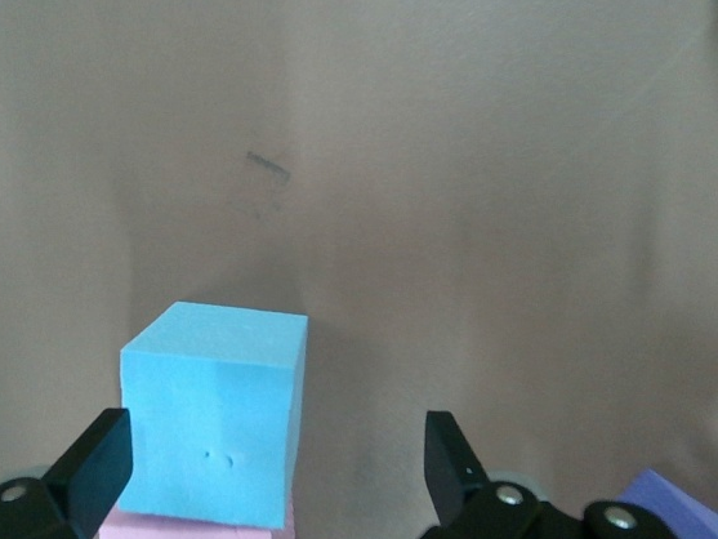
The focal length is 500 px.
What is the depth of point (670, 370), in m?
0.211
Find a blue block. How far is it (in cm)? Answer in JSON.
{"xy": [214, 413], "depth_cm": 16.5}
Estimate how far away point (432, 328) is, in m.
0.215
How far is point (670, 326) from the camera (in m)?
0.208
